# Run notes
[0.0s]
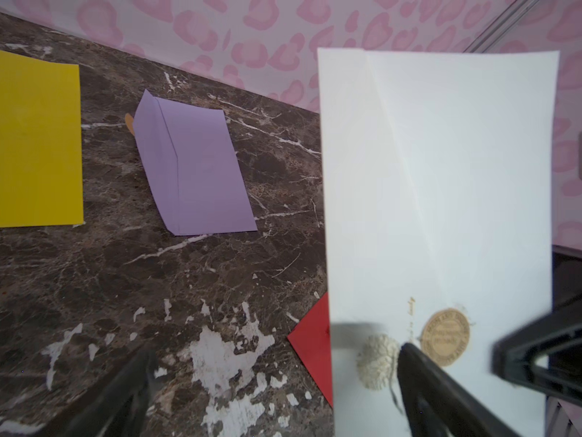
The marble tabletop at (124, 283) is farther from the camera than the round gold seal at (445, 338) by 111 mm.
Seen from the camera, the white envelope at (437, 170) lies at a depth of 103 mm.
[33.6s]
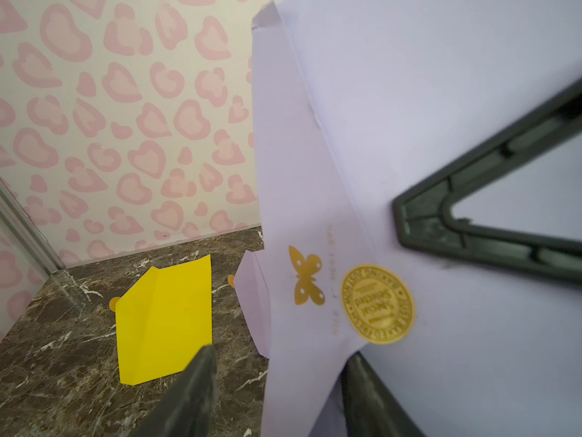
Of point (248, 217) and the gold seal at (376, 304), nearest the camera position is the gold seal at (376, 304).
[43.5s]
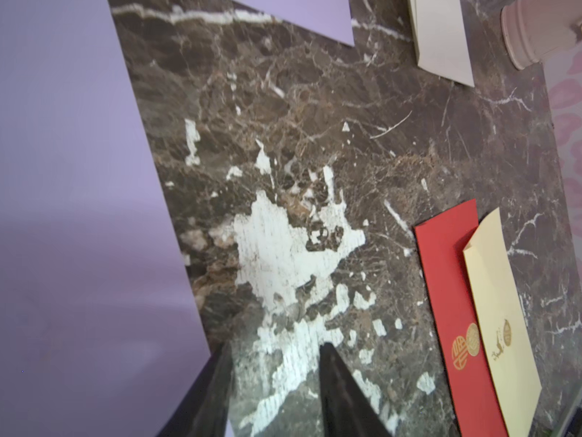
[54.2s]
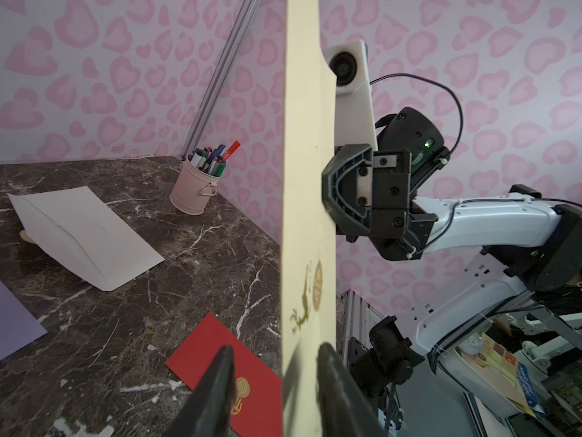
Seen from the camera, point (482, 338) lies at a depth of 876 mm.
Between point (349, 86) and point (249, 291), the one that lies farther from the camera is point (249, 291).
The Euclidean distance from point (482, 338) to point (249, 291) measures 849 mm.
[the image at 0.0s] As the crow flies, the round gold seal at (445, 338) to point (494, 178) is 68 mm.
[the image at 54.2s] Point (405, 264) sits 781 mm from the camera.
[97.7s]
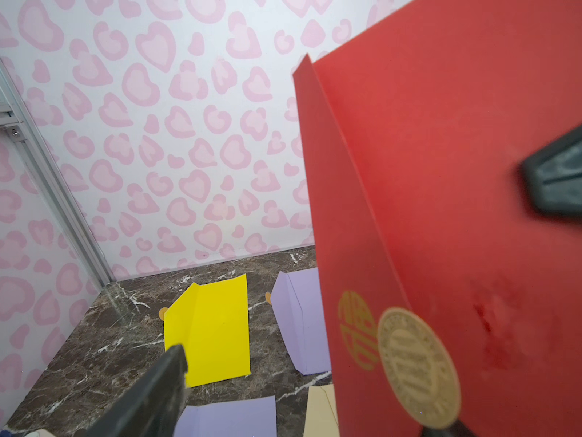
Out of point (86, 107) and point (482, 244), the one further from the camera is point (86, 107).
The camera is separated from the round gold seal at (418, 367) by 68 mm.
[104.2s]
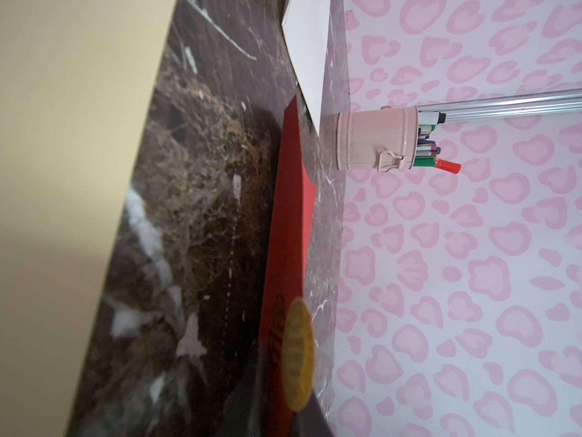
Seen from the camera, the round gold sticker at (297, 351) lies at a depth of 70 mm.
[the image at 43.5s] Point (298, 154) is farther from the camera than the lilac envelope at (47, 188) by 64 mm.
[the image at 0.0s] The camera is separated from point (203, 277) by 267 mm.
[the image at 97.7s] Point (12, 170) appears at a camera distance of 428 mm.
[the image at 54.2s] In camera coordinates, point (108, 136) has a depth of 562 mm.
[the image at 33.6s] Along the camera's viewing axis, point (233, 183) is 566 mm out.
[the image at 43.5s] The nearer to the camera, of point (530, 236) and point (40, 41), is point (40, 41).
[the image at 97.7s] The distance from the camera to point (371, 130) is 98 mm.
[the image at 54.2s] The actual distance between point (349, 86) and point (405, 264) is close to 707 mm.
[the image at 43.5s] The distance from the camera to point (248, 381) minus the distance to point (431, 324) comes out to -88 mm.
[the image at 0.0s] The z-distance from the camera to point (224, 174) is 356 mm.
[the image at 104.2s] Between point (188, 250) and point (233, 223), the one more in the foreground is point (188, 250).
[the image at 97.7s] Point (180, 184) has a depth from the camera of 549 mm.
